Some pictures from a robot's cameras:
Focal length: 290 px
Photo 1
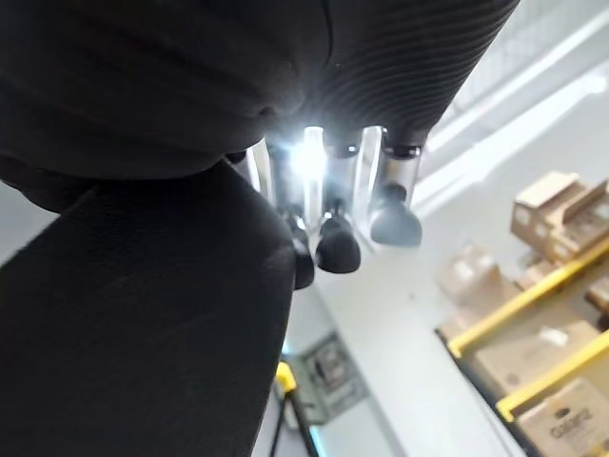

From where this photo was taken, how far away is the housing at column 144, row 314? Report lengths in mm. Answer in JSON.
{"answer_mm": 49}

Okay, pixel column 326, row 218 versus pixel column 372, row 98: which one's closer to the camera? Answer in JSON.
{"answer": "pixel column 372, row 98"}

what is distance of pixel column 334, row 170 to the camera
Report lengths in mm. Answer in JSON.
{"answer_mm": 109}

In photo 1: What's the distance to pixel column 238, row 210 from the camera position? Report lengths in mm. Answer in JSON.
{"answer_mm": 68}

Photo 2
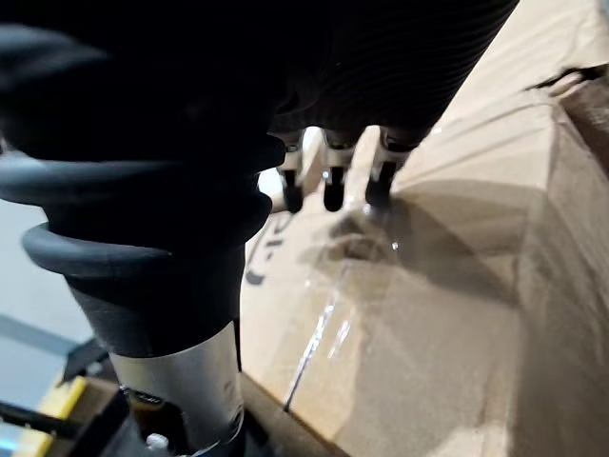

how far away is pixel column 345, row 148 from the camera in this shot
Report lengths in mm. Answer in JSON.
{"answer_mm": 128}

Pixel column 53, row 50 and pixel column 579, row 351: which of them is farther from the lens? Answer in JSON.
{"answer": "pixel column 579, row 351"}

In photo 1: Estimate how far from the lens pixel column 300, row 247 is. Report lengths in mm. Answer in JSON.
{"answer_mm": 107}

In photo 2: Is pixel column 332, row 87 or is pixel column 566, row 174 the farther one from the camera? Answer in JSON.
{"answer": "pixel column 566, row 174"}

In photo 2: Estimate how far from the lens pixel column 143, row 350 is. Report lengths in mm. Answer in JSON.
{"answer_mm": 74}

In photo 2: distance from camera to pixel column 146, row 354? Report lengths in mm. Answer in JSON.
{"answer_mm": 75}

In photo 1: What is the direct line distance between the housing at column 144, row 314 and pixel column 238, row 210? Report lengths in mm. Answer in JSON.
{"answer_mm": 30}

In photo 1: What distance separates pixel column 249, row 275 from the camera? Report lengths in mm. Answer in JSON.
{"answer_mm": 64}

